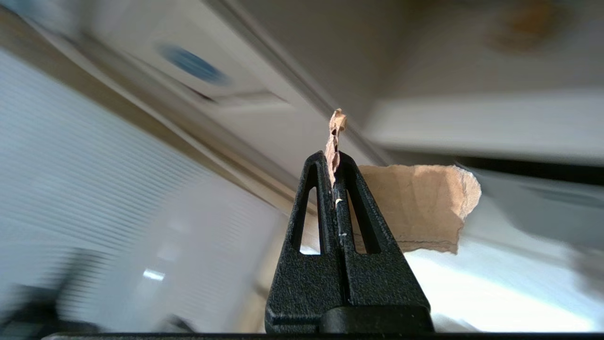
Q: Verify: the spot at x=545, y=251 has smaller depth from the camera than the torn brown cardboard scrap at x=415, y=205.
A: No
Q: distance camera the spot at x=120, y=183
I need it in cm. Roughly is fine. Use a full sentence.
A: The range from the camera to the spot at x=120, y=183 is 72 centimeters.
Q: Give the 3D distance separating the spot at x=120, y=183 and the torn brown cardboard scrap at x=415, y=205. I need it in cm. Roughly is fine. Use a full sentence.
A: Between the spot at x=120, y=183 and the torn brown cardboard scrap at x=415, y=205, the distance is 76 centimeters.
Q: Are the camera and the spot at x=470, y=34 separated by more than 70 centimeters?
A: No
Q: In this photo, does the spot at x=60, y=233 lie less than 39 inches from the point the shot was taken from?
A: Yes
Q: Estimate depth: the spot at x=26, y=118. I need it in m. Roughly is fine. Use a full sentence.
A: The spot at x=26, y=118 lies at roughly 0.61 meters from the camera.
